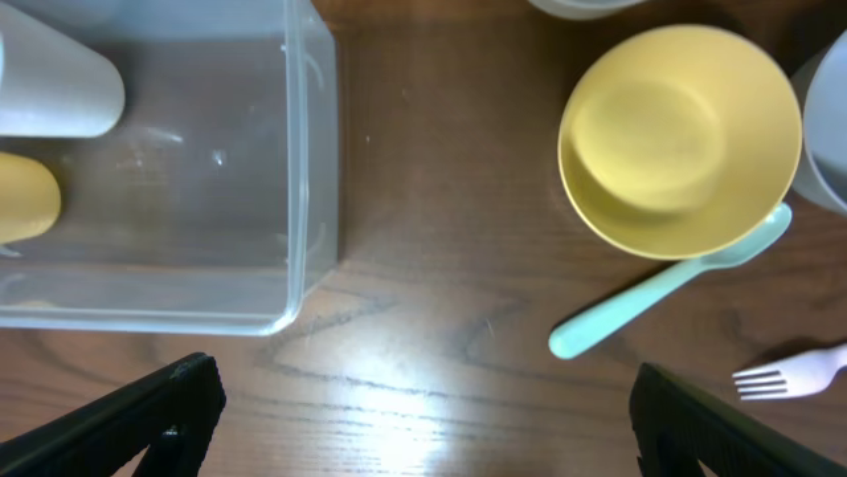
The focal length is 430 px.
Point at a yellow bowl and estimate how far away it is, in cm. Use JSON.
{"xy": [680, 133], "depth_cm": 26.0}
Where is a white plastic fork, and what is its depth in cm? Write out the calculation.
Pixel: (796, 376)
Edge pixels: (789, 357), (798, 396)
Size in pixels = √((798 − 789)² + (396 − 357)²) = 40 px
Actual size ≈ 2.5 cm
Distance from the camera = focal length × actual size / size in pixels = 430 × 2.5 / 40 = 26.9 cm
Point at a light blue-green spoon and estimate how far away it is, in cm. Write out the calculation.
Pixel: (601, 319)
Edge pixels: (551, 350), (790, 217)
Size in pixels = √((790 − 551)² + (350 − 217)²) = 274 px
Actual size ≈ 16.3 cm
Distance from the camera = focal length × actual size / size in pixels = 430 × 16.3 / 274 = 25.6 cm
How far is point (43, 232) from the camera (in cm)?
31.9
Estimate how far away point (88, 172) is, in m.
0.31
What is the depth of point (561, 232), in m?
0.28
